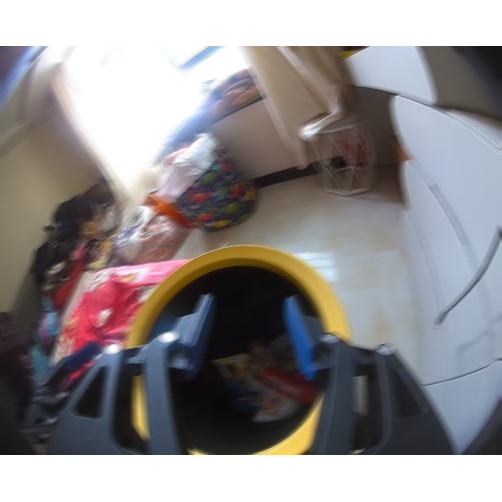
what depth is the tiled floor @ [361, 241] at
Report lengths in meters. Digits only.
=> 0.764
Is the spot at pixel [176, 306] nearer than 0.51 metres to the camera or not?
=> yes
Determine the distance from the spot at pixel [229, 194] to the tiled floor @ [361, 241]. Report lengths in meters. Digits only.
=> 0.815
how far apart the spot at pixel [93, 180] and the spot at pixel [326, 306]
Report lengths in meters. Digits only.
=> 2.726
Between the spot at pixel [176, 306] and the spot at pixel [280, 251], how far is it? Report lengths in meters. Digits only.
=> 0.171
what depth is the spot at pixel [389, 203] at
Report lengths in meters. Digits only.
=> 0.793
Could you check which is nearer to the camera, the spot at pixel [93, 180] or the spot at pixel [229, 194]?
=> spot at pixel [229, 194]
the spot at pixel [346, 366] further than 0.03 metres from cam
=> yes
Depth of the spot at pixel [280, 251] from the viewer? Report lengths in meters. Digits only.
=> 0.217
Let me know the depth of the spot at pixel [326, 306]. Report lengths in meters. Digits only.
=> 0.157
